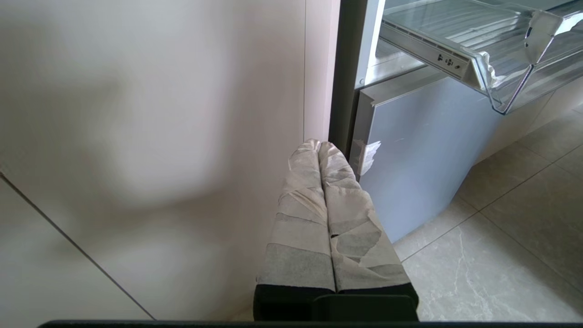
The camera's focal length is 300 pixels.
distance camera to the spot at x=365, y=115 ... 59.9 centimetres
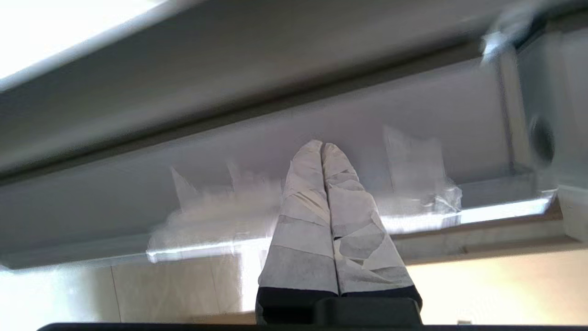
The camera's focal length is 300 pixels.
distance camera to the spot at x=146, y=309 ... 130.0 centimetres
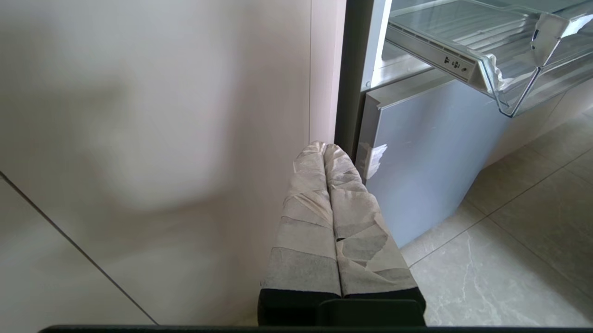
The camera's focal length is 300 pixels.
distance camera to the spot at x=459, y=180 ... 104.9 centimetres
